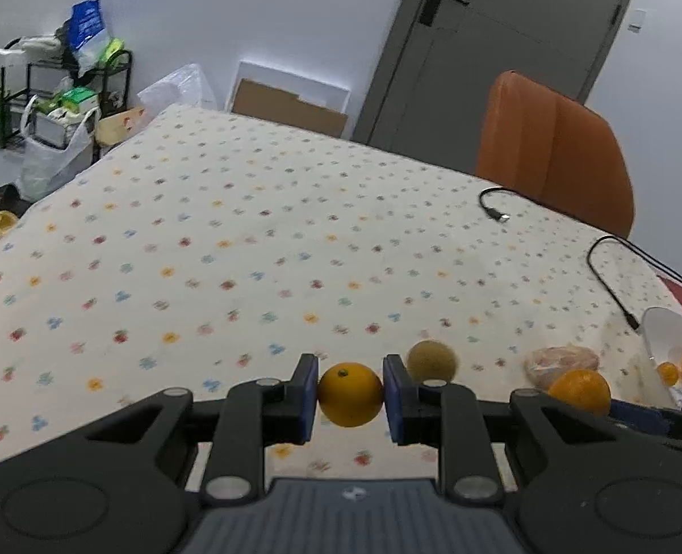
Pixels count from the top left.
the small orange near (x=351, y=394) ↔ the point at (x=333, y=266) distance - 16.9 centimetres.
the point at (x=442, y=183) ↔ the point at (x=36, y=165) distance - 150.4 centimetres.
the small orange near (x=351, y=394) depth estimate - 13.0 centimetres.
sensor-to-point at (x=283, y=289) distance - 25.9 centimetres.
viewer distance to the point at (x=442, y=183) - 48.1 centimetres.
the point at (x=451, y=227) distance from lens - 39.6 centimetres.
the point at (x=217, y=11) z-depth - 137.3 centimetres.
